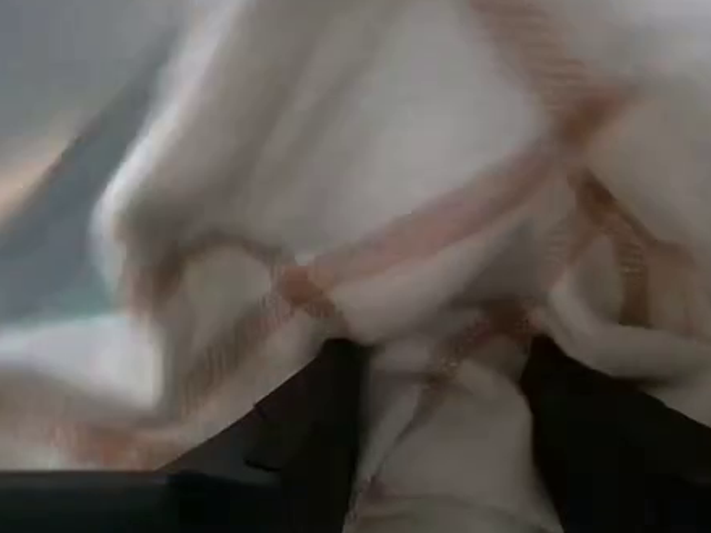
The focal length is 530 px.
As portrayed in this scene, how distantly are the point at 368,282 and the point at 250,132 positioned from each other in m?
0.041

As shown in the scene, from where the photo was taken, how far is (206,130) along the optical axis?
0.110 m

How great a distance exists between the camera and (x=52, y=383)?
122 mm

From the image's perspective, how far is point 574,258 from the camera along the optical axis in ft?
0.338

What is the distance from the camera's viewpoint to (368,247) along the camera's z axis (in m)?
0.106

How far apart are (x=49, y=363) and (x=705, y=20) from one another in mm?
164

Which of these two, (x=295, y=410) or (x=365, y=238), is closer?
(x=295, y=410)

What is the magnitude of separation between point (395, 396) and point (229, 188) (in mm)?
56

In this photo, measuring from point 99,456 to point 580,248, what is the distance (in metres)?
0.111

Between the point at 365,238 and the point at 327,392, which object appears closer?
the point at 327,392

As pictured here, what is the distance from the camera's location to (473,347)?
0.342 feet

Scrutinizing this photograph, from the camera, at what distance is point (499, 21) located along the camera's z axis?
0.360 feet

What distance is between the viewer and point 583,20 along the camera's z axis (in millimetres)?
110

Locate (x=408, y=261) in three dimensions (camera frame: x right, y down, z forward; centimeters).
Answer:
(1.1, -0.1, 10.2)

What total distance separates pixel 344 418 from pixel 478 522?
4.1cm

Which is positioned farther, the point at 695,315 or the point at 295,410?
the point at 695,315

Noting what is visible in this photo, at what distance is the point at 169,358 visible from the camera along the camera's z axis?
11.1 centimetres

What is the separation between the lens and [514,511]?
98mm

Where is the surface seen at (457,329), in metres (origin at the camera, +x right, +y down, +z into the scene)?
(0.021, 0.013, 0.105)

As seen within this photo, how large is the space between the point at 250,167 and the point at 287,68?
2.2 centimetres

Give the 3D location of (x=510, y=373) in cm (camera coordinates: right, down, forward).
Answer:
(3.1, 2.2, 10.3)
